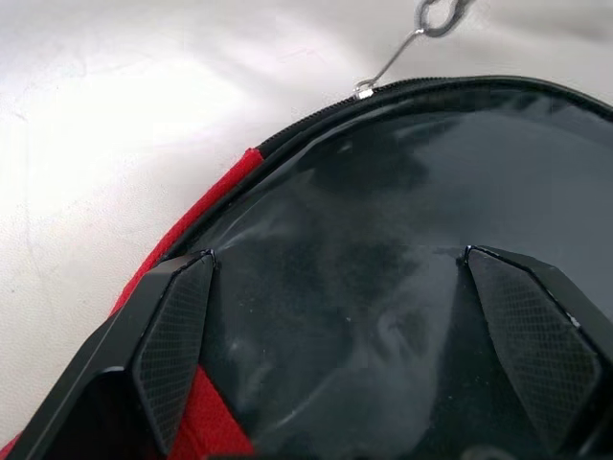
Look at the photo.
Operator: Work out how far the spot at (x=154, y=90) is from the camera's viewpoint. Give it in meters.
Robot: Approximately 0.142 meters
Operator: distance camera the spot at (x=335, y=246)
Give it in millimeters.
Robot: Approximately 104 millimeters
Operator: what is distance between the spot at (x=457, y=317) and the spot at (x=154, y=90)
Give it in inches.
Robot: Approximately 5.1 inches
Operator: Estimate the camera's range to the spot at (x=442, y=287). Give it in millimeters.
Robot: Approximately 101 millimeters
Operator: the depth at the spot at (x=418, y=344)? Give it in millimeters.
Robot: Approximately 94 millimeters
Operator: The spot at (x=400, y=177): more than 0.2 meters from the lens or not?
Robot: Nope
